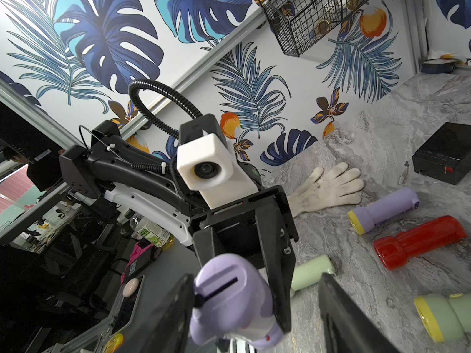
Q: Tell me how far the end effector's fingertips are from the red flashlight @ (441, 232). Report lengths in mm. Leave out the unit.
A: 351
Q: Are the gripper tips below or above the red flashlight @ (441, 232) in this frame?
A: below
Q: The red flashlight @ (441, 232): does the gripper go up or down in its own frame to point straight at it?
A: down
